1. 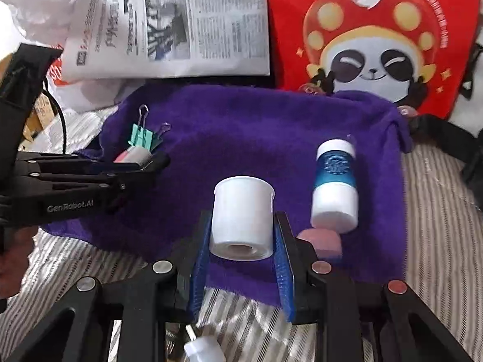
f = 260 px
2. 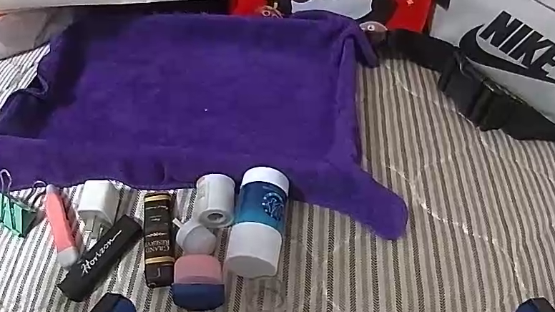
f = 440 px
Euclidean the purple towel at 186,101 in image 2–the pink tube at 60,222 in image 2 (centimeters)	16.9
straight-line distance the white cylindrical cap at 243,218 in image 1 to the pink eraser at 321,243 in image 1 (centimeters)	9.3
